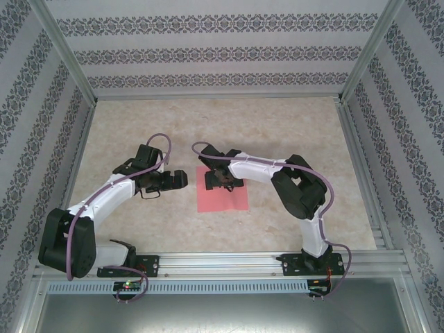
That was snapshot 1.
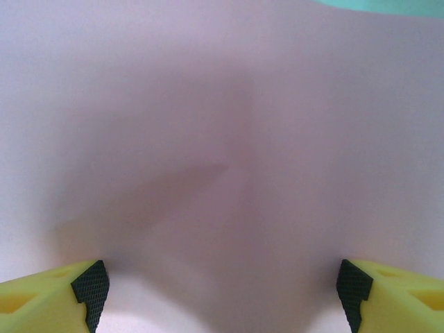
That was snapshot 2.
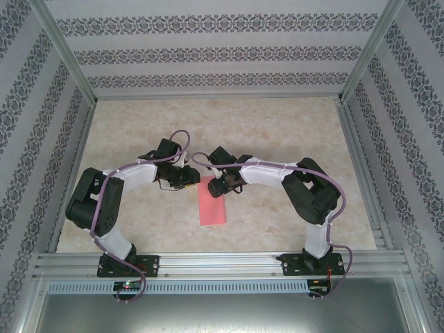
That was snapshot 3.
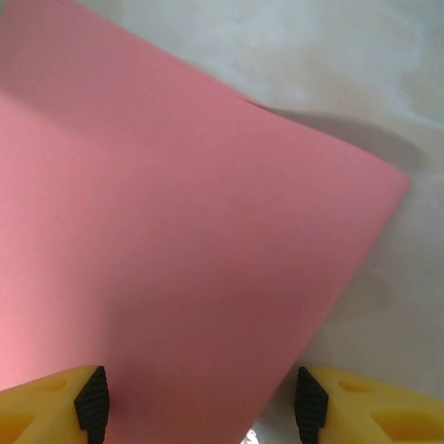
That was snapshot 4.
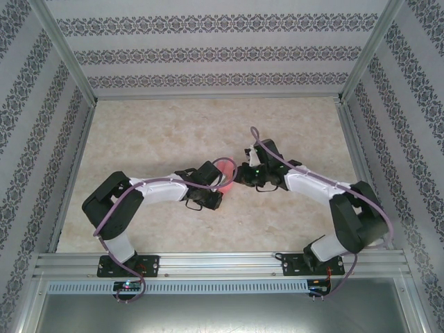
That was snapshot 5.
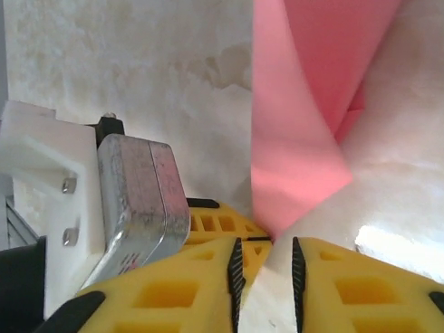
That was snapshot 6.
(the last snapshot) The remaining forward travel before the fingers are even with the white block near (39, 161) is 0.03 meters.
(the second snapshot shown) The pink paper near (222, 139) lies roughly 0.05 meters from the fingertips.
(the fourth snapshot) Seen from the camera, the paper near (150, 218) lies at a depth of 0.09 meters.
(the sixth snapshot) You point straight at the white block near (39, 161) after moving 0.08 meters to the left and 0.01 meters up.
